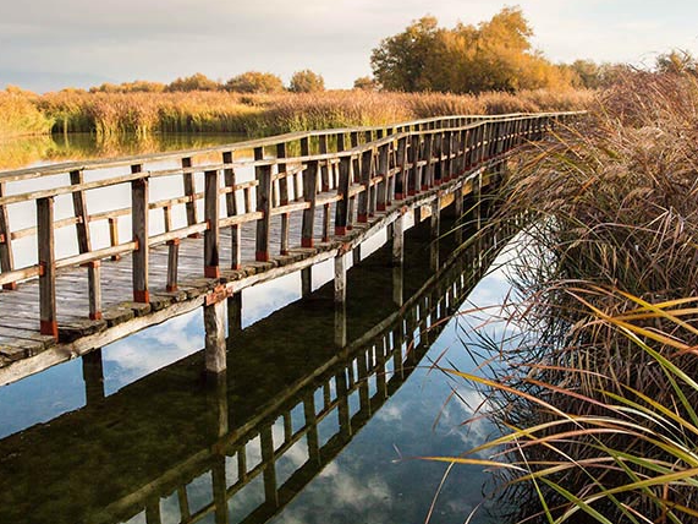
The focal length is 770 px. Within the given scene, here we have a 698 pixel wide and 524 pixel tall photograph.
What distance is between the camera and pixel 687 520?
3.72 meters

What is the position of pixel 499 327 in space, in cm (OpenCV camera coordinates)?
(157, 68, 808)

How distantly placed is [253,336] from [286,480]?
3041 mm

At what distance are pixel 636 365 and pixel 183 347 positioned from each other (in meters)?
5.02

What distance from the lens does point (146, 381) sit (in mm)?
6804

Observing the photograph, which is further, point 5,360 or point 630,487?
point 5,360

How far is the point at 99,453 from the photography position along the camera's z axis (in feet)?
17.7

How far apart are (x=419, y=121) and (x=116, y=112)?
2465cm

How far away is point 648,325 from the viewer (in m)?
4.02

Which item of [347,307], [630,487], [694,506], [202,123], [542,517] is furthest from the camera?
[202,123]

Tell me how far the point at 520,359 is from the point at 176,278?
2926 millimetres

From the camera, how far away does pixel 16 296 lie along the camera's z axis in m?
6.11

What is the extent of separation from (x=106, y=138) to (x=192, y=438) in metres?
28.8

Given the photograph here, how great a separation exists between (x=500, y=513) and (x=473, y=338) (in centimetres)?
340

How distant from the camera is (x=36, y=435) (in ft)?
18.7

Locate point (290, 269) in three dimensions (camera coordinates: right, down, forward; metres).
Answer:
(-0.59, 0.08, 7.68)

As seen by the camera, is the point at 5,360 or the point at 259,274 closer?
the point at 5,360

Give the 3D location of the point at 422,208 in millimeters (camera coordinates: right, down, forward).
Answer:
(1591, -1157, 16732)

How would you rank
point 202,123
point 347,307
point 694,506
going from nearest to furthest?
point 694,506, point 347,307, point 202,123

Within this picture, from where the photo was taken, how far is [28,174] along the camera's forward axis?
5.38m

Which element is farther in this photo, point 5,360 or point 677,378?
point 5,360

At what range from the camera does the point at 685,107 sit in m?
6.01

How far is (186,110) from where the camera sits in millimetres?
35948
